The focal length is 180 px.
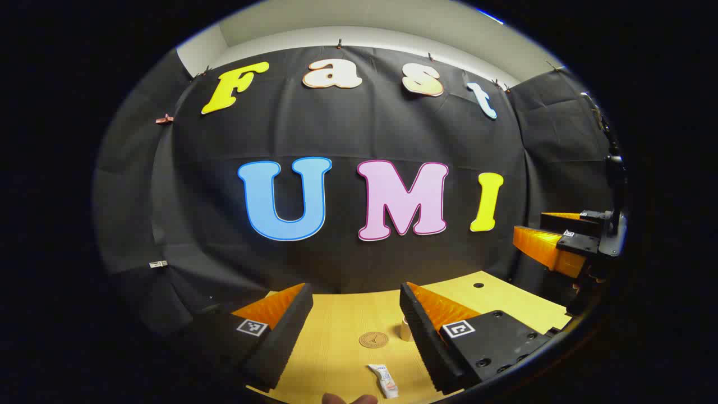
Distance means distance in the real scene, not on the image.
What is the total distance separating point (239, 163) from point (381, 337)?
0.834 meters

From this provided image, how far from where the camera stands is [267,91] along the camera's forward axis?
1.697 feet

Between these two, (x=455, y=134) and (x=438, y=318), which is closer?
(x=438, y=318)

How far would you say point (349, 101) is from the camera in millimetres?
567

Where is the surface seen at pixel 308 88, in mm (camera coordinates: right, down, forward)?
(-194, -521, 539)

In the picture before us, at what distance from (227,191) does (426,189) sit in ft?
2.466

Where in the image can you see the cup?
(405, 330)

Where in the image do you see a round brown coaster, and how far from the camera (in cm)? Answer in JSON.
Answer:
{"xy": [373, 339], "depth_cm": 41.3}

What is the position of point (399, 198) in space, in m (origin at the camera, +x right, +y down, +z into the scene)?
(0.147, -0.031, 0.629)

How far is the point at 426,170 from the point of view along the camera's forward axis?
2.048ft

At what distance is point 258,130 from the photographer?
53.5 centimetres

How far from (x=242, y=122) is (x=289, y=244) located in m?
0.580

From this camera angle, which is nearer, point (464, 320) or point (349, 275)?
point (464, 320)

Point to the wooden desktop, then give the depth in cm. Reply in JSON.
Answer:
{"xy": [336, 336], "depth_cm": 43.2}

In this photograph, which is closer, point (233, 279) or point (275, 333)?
point (275, 333)

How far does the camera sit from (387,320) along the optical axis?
520mm

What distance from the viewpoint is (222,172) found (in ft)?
1.738

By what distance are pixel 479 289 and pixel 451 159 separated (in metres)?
0.701

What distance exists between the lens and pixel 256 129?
534 millimetres

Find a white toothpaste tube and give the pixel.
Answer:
(383,380)

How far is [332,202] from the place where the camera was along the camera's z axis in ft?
1.985
